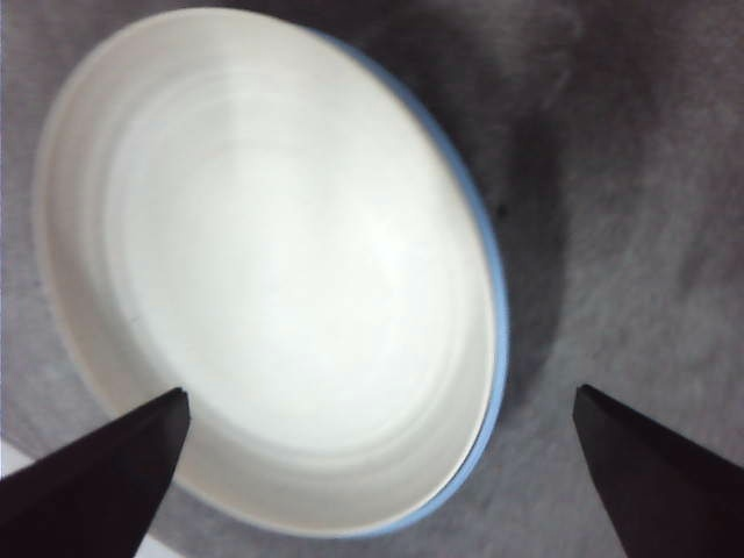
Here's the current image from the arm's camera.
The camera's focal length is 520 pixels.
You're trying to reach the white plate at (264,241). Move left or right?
From what I can see, left.
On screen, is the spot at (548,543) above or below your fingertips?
In the frame, the spot at (548,543) is below the fingertips.
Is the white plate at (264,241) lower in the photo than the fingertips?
No.
